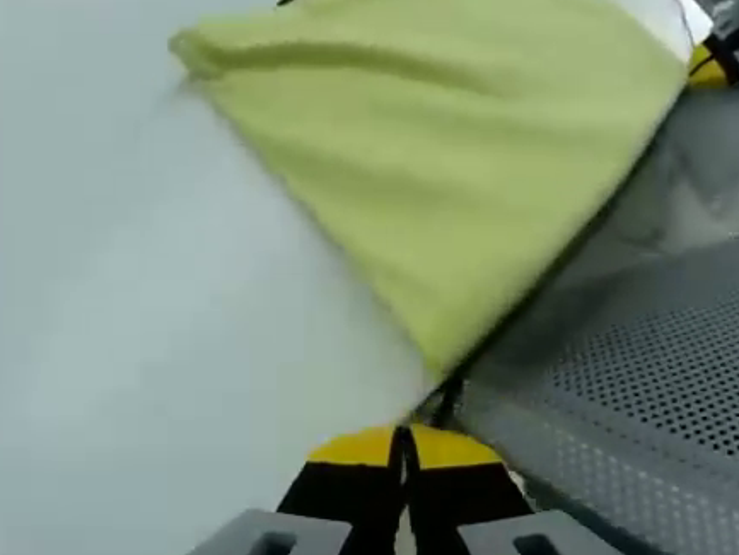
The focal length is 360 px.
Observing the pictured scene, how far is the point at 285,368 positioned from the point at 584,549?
0.362 ft

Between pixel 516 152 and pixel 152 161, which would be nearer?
pixel 152 161

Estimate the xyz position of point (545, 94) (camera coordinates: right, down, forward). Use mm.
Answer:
(99, -106, 172)

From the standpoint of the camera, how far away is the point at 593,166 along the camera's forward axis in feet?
0.55

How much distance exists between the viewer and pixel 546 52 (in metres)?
0.18

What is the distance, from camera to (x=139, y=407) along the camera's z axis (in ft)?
0.38

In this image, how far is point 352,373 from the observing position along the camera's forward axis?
0.429 ft

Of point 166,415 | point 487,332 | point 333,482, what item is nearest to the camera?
point 333,482

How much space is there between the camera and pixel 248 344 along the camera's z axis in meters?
0.13

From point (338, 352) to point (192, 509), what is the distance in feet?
0.30

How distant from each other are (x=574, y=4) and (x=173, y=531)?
17.18 inches

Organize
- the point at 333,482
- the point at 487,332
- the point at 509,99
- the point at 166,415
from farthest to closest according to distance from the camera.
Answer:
the point at 509,99 → the point at 487,332 → the point at 166,415 → the point at 333,482

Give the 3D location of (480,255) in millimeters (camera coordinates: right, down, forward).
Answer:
(46, -9, 145)

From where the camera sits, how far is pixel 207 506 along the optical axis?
0.11 meters

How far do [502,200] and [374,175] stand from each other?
0.06 metres

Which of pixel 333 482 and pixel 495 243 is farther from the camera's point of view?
pixel 495 243

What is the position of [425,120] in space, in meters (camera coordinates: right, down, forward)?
(0.025, -0.073, 0.155)

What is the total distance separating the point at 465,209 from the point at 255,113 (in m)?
0.10

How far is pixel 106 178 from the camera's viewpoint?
0.431ft

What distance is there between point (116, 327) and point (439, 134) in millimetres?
163

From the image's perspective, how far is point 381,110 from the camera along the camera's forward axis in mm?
153

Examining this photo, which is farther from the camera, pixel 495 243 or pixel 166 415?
pixel 495 243

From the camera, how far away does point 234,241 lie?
0.440 feet
